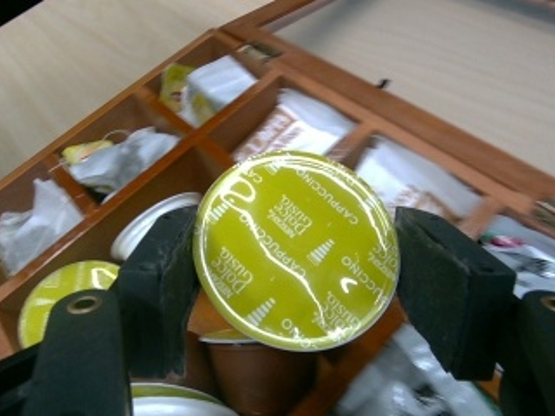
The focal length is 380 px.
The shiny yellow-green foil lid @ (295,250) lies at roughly 8.5 centimetres from the camera.
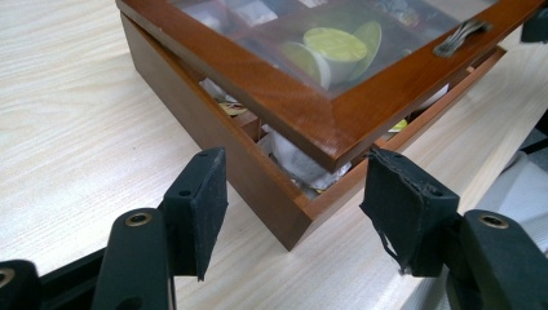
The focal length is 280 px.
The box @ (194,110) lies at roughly 17.2 centimetres from the camera.
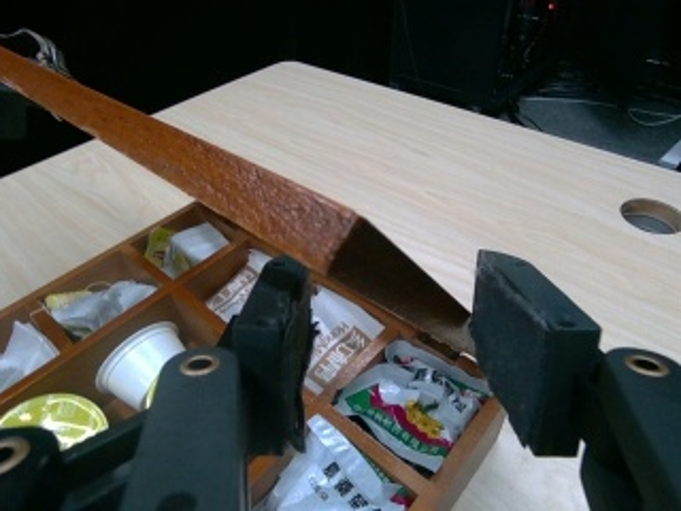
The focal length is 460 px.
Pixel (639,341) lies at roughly 29.2 centimetres from the camera.
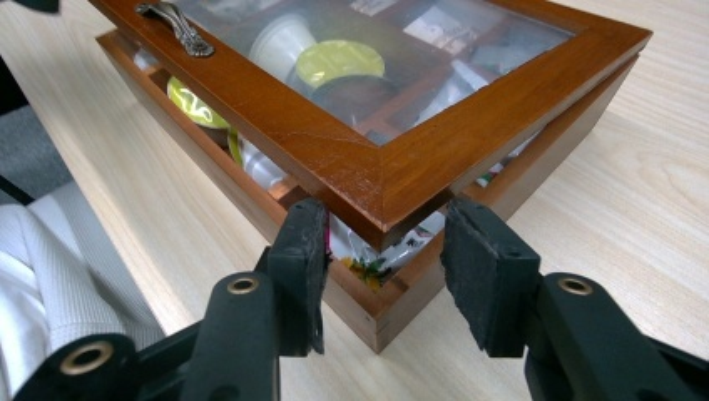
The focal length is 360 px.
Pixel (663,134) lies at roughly 22.2 centimetres from the camera.
